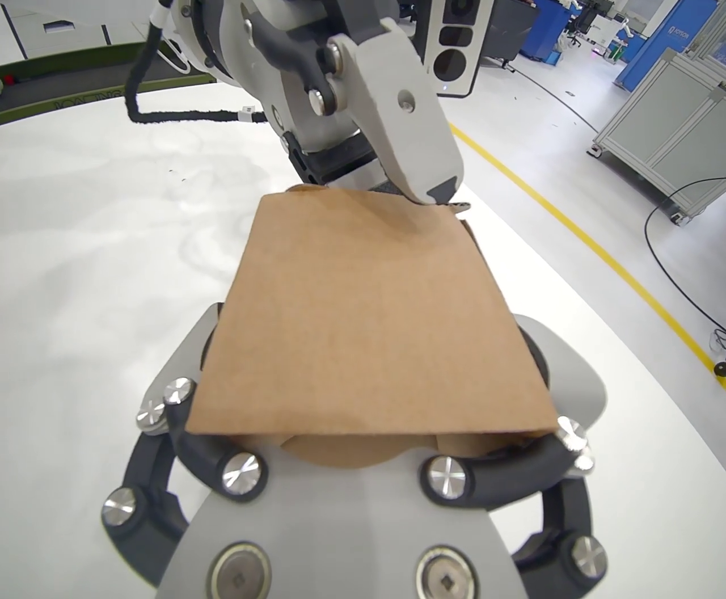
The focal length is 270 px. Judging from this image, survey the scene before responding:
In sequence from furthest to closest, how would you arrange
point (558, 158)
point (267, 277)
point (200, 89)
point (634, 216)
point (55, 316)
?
point (558, 158)
point (634, 216)
point (200, 89)
point (55, 316)
point (267, 277)

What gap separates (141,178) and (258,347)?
34.5 cm

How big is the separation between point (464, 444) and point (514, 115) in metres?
3.118

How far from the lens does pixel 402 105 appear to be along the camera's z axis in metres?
0.078

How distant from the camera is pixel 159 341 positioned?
0.214 m

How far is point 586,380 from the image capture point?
69 millimetres

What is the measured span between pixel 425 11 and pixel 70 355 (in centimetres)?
32.8

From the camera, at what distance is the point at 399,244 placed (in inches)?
3.47

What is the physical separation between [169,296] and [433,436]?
0.816 ft

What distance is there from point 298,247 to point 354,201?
0.030m

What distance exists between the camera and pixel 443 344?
0.223 feet

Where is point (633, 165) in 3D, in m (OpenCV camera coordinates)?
(2.311, -1.018, 1.972)

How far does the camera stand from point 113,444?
17.4 cm

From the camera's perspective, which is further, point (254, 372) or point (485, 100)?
point (485, 100)

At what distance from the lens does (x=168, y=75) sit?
2.536 feet

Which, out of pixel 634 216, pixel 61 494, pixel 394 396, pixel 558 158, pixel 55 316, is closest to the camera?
pixel 394 396

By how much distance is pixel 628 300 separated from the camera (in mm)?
1263

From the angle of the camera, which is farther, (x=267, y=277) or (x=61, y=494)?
(x=61, y=494)

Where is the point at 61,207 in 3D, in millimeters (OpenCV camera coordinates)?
(-298, -87, 264)

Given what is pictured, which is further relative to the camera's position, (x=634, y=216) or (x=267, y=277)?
(x=634, y=216)

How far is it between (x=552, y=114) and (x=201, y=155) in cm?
353.7

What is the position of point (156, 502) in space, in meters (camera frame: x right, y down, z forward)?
(-0.046, 0.051, 0.062)

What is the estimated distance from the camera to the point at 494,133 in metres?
2.014
